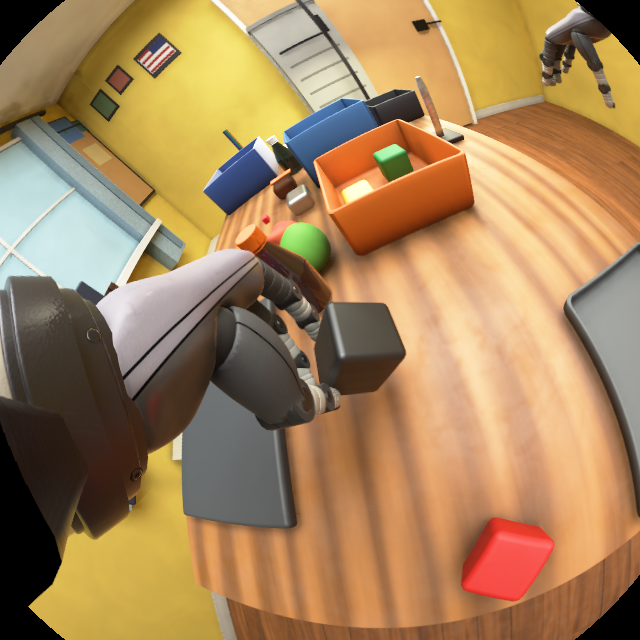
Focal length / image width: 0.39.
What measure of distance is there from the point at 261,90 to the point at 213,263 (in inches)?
86.15

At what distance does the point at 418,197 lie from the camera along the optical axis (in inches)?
9.52

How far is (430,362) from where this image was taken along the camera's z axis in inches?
8.01

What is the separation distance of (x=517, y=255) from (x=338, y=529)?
32.0cm

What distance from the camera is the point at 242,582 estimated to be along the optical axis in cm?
16.2

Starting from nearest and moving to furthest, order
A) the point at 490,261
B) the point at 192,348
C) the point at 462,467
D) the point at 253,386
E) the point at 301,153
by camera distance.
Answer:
the point at 192,348 → the point at 253,386 → the point at 462,467 → the point at 490,261 → the point at 301,153

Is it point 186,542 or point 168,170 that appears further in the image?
point 168,170

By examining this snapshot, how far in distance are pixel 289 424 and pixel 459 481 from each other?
152 millimetres

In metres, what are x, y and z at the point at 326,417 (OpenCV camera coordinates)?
(0.006, 0.097, 0.232)

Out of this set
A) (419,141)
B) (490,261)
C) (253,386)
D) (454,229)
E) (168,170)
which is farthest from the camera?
(168,170)

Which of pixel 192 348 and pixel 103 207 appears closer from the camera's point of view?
pixel 192 348

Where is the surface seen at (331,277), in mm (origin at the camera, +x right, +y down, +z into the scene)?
(15, -57, 325)

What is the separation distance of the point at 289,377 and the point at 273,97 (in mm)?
2220

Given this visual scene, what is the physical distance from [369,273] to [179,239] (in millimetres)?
1961

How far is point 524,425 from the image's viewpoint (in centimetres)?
13.2

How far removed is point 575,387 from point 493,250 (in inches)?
6.42

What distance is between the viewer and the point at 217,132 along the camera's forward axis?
4.939 feet

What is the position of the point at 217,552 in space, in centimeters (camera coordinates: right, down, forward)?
(-13.3, 30.2, 19.8)

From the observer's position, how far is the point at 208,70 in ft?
3.433

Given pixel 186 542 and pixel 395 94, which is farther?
pixel 186 542

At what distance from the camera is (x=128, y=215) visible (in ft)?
4.208

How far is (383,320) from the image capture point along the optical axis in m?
0.151

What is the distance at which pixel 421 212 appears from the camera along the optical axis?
25.9 centimetres
